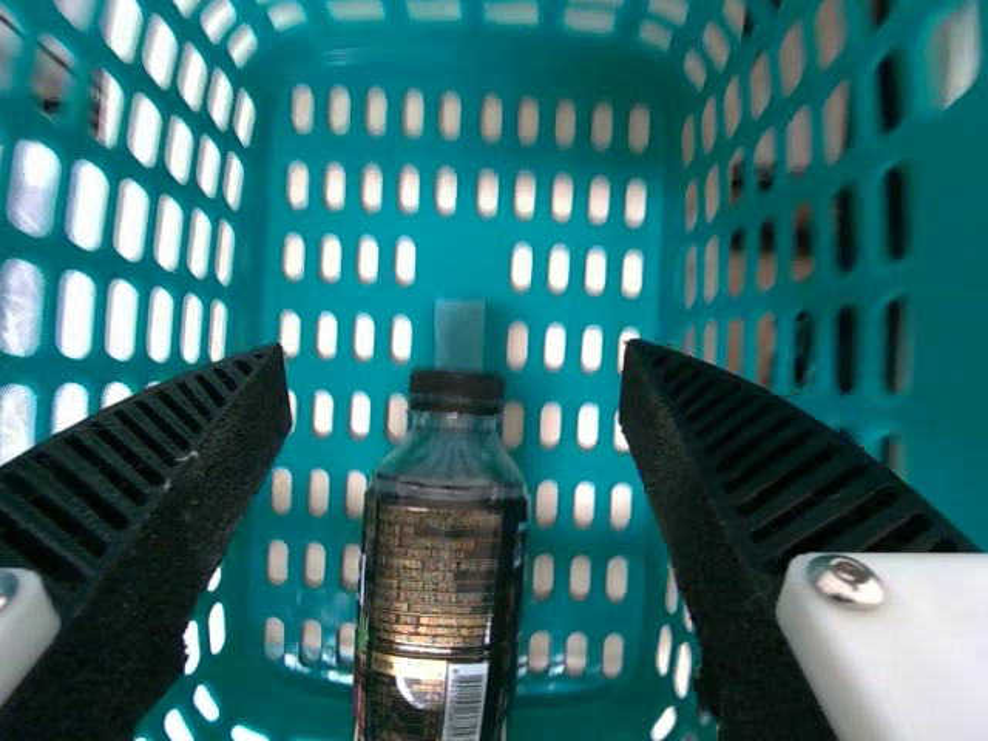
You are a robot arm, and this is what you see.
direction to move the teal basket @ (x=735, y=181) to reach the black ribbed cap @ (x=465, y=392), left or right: left
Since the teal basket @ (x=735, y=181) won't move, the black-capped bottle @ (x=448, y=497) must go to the right in the image to meet it.
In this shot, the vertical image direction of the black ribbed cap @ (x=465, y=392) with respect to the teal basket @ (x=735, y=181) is down.
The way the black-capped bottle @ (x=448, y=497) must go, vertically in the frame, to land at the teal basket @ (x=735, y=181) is up.
